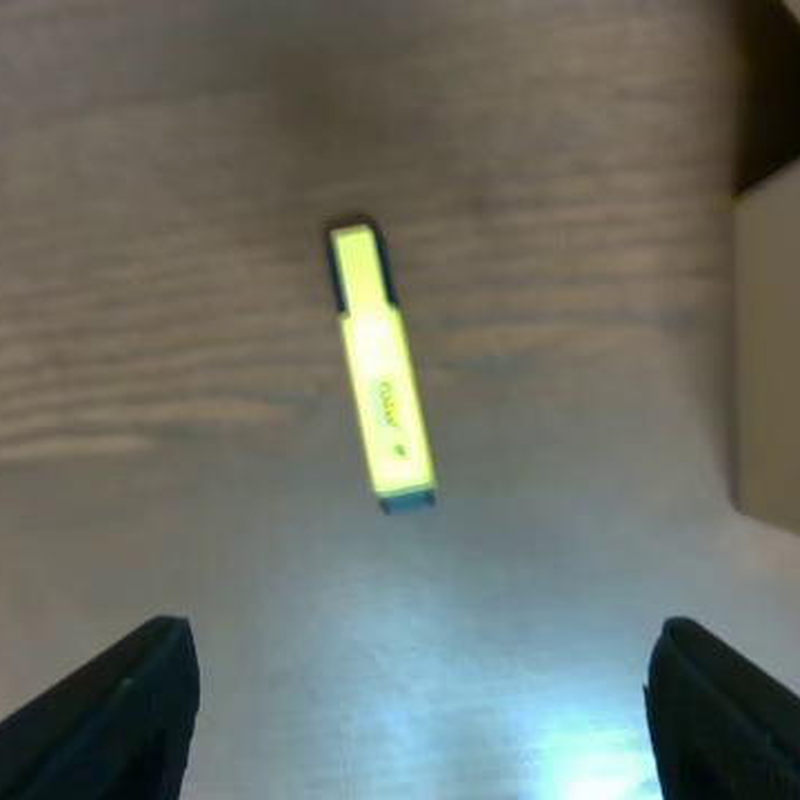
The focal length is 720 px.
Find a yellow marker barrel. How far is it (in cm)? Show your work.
Location: (374, 334)
Endpoints: (349, 371), (410, 359)
Size in pixels = sqrt((410 - 349)^2 + (371 - 359)^2) = 62 px
True size ≈ 2.5 cm
Distance = focal length * true size / size in pixels = 720 * 2.5 / 62 = 29.0 cm
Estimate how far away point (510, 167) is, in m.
0.31
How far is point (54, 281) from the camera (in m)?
0.31
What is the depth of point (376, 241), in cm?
29.7
